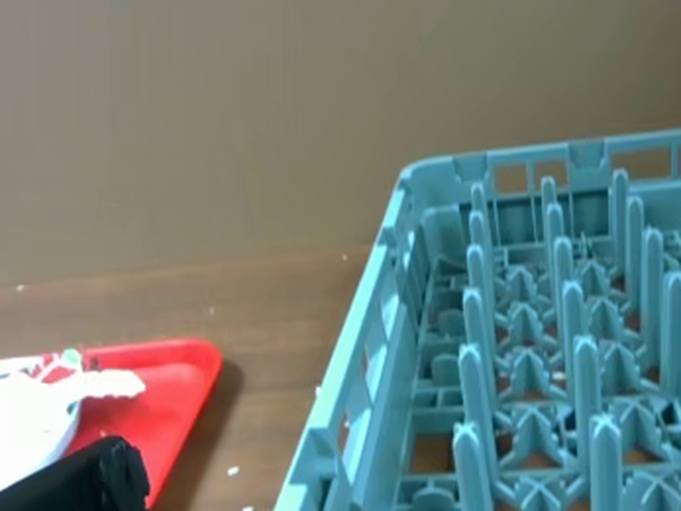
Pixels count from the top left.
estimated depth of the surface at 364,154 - 614 mm
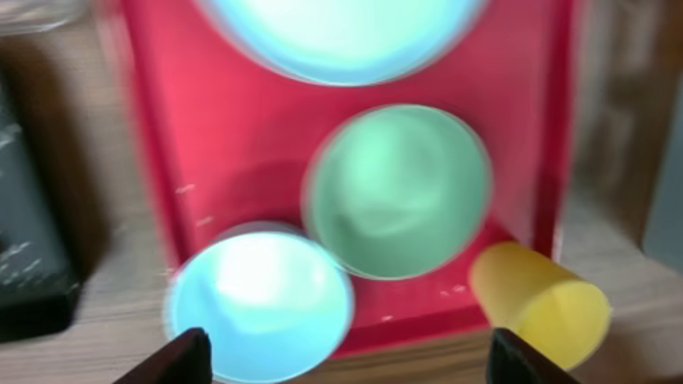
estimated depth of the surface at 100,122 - 289 mm
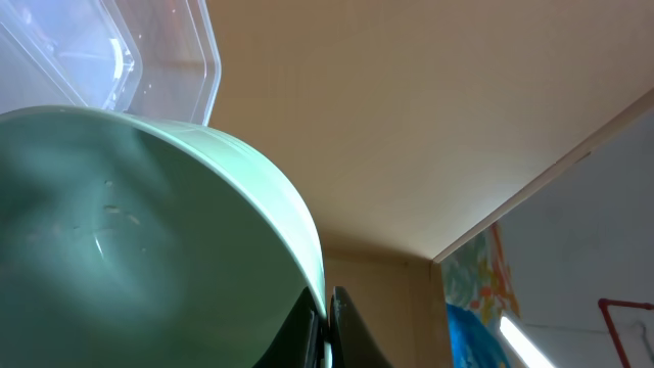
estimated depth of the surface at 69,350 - 118 mm
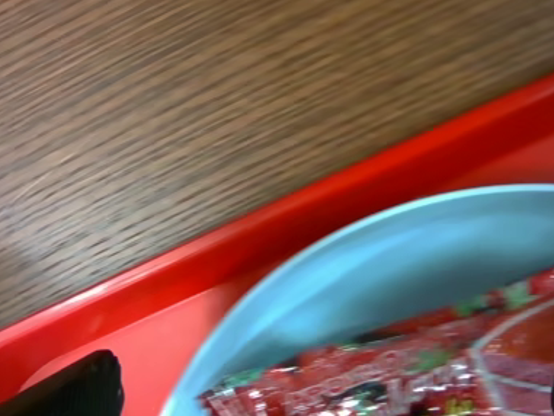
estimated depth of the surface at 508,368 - 109 mm
